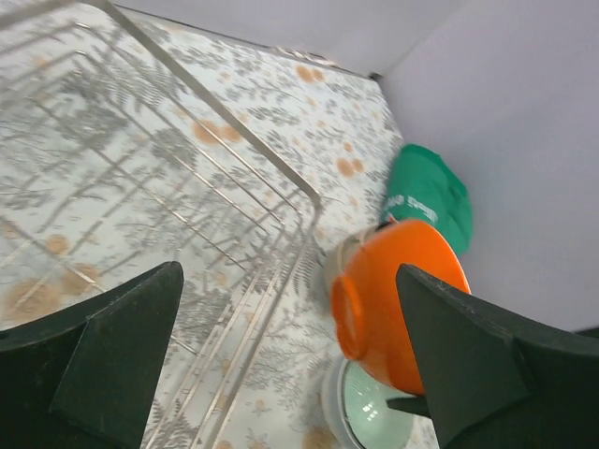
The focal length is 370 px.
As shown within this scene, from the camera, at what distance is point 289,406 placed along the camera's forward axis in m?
0.410

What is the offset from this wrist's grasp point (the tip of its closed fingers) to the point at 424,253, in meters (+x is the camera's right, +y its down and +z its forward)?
(0.075, -0.004, 0.056)

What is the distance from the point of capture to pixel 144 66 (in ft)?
1.556

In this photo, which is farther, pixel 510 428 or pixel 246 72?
pixel 246 72

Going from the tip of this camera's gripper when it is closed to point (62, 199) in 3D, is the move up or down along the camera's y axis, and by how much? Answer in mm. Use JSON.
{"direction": "up", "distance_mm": 45}

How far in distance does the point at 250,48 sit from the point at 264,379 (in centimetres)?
52.9

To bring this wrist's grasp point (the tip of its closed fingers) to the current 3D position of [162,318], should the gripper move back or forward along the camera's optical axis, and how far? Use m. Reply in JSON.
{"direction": "back", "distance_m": 0.020}

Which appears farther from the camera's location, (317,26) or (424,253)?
(317,26)

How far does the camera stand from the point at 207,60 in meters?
0.549

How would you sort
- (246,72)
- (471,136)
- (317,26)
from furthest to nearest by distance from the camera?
1. (471,136)
2. (317,26)
3. (246,72)

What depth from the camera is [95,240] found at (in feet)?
1.167

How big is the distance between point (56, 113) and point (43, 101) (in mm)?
17

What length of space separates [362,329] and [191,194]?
0.299m

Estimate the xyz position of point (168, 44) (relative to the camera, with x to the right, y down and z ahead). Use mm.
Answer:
(-174, -259, 514)

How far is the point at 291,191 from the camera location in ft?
1.793

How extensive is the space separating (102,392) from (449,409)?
0.092 m

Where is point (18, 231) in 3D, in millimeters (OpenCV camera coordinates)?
(-241, 3, 320)

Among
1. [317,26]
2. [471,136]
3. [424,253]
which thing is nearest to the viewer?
[424,253]

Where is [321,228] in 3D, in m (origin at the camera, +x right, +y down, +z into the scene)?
(0.044, 0.001, 0.554)

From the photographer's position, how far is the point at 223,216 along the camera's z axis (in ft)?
1.496

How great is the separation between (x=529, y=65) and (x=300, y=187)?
0.571 meters

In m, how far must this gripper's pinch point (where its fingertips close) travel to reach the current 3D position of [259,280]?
0.308

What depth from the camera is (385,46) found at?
31.74 inches

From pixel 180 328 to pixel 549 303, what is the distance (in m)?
0.674

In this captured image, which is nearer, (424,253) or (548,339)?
(548,339)

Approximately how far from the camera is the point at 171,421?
1.095 ft

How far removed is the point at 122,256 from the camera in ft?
1.196
